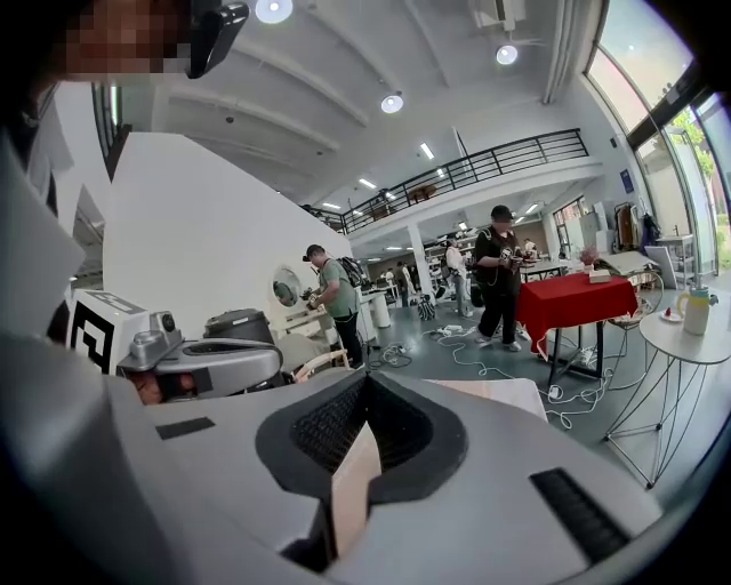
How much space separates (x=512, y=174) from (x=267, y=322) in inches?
208.80

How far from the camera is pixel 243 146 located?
3978mm

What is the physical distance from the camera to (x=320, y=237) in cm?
313.3

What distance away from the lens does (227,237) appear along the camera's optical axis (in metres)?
1.818

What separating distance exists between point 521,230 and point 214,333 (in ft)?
32.098

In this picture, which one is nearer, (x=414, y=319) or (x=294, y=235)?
(x=294, y=235)

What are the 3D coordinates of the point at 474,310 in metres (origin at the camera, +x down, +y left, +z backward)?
(0.478, -2.212, -3.234)

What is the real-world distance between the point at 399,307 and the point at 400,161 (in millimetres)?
5714

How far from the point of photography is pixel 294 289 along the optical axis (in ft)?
8.307

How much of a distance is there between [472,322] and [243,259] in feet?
11.758

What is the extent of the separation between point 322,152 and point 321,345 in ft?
22.816

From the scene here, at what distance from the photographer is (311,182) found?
22.079 feet

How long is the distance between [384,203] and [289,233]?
369.1cm

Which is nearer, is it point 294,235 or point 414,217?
point 294,235

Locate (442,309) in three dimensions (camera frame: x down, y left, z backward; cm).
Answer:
(52.2, -178.3, -390.7)

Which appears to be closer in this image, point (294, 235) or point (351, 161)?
point (294, 235)

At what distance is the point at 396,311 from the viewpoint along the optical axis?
16.025ft

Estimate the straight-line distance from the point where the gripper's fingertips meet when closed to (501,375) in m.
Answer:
1.805

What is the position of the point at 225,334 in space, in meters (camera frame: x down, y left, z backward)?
(0.377, 1.136, -1.132)

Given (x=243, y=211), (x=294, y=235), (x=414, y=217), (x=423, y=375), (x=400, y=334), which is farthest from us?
(x=414, y=217)

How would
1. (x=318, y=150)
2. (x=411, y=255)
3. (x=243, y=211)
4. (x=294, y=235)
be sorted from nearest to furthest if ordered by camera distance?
(x=243, y=211)
(x=294, y=235)
(x=318, y=150)
(x=411, y=255)

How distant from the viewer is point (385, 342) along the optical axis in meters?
2.786

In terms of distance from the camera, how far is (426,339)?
249.1cm

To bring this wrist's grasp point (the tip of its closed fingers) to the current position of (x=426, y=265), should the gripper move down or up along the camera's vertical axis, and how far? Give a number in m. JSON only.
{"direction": "up", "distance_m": 0.631}

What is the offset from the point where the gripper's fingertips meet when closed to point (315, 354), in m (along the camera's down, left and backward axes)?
(0.523, 0.434, -1.279)

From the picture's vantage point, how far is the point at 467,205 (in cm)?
363.2

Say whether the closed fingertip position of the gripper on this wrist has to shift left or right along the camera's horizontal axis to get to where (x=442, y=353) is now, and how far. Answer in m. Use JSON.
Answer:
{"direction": "right", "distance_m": 0.933}
